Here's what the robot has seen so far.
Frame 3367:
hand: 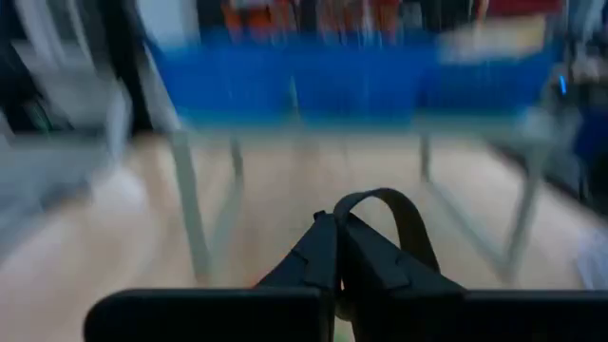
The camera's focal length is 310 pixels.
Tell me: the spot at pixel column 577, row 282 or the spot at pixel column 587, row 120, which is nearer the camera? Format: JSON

{"result": "spot at pixel column 577, row 282"}

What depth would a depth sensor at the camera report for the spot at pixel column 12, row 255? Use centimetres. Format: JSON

{"result_cm": 32.5}

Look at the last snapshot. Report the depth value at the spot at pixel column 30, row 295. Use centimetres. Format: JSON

{"result_cm": 27.7}

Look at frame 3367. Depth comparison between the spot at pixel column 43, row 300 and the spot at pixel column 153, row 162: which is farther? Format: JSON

{"result": "spot at pixel column 153, row 162"}

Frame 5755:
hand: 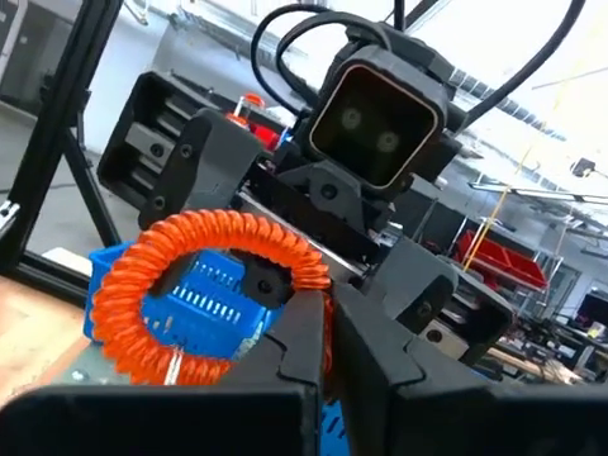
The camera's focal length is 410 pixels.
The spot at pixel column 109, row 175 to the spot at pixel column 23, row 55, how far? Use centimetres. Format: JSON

{"result_cm": 557.9}

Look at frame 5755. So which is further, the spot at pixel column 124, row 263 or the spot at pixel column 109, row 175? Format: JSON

{"result": "spot at pixel column 109, row 175"}

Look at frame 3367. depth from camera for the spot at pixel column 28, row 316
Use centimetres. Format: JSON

{"result_cm": 25.7}

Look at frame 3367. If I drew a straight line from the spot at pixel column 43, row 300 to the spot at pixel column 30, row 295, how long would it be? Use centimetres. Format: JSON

{"result_cm": 1.6}

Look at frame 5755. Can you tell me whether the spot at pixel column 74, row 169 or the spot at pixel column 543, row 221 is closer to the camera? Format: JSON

{"result": "spot at pixel column 74, row 169"}

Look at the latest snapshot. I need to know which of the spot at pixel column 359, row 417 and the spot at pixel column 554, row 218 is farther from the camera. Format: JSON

{"result": "spot at pixel column 554, row 218"}

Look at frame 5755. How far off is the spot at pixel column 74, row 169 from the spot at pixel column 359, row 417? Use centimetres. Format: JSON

{"result_cm": 60.2}

